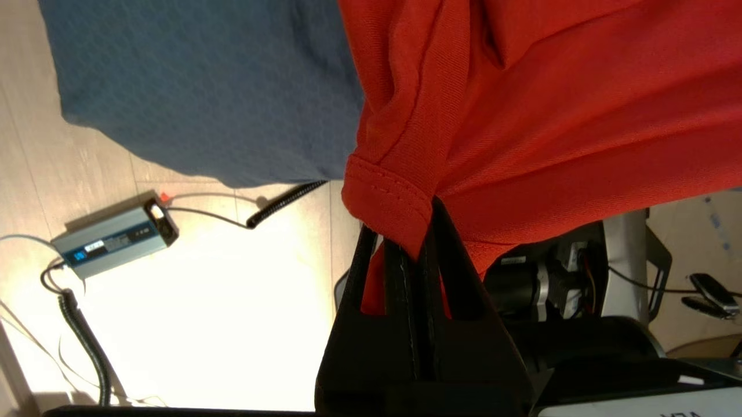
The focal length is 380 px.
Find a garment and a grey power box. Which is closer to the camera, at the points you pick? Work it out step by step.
Garment: pixel (212, 81), depth ≈ 19.3 cm
Grey power box: pixel (135, 232), depth ≈ 78.4 cm
Compare the depths: 19.3 < 78.4
Closer: garment
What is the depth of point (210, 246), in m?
0.85
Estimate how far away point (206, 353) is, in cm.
94.2
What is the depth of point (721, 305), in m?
0.46
